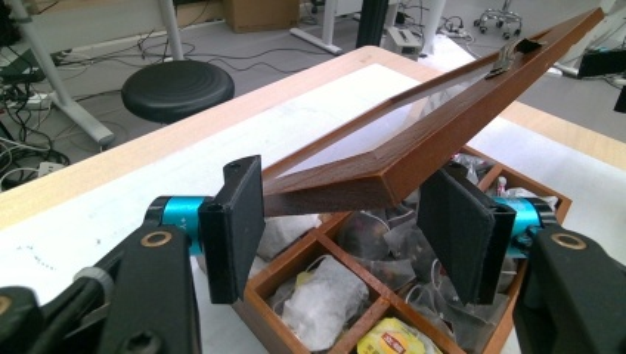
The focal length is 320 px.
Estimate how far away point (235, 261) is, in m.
0.080
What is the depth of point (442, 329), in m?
0.187
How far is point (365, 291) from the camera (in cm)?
20.2
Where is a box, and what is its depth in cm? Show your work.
Pixel: (253, 15)
Edges: (225, 16), (298, 16)
Size in pixels = 298 - 225 = 73 px
True size ~ 55.2 cm
Depth = focal length * true size / size in pixels = 320 * 55.2 / 73 = 242.0 cm
